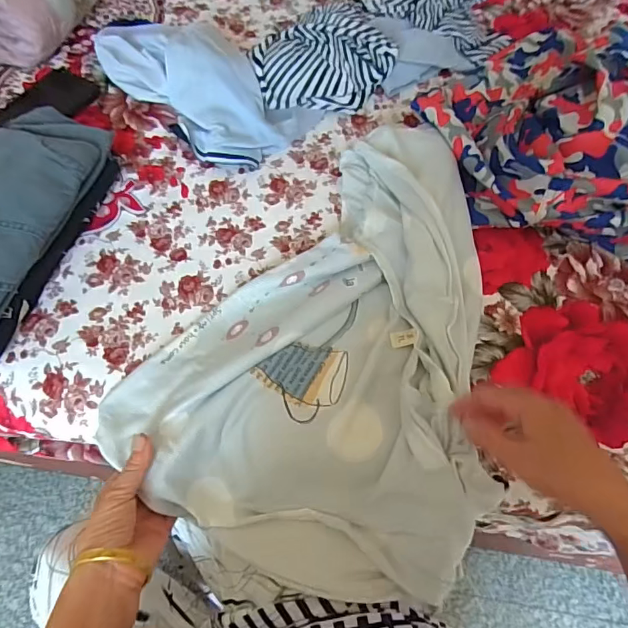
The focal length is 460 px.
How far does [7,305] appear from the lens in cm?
46.2

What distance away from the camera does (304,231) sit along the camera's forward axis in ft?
1.828

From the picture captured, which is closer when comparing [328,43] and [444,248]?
[444,248]

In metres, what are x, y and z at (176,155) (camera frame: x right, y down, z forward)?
(-0.184, -0.213, 0.614)

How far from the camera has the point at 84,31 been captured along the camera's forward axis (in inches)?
29.17

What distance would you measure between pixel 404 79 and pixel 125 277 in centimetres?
49.8

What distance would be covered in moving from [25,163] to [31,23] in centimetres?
28.0

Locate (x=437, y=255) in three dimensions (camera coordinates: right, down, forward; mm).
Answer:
(133, -62, 495)

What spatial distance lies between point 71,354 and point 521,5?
0.917 metres

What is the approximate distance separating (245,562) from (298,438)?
131mm

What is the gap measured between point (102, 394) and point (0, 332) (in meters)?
0.126

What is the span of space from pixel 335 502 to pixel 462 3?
2.747 ft

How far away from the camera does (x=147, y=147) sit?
24.31 inches

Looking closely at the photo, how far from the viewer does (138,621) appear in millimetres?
448

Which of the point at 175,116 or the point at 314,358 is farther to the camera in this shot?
the point at 175,116

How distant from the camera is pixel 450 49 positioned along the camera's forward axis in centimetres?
72.4

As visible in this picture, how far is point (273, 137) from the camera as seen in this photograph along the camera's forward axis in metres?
0.613

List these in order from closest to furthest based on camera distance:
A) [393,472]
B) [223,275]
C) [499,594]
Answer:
[393,472] < [223,275] < [499,594]

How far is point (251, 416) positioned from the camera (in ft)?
1.451

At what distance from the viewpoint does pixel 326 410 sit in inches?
17.43

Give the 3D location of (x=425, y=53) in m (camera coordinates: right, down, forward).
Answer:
(0.172, -0.401, 0.712)

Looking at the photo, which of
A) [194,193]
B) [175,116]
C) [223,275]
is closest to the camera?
[223,275]

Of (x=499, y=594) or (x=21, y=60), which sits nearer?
(x=21, y=60)
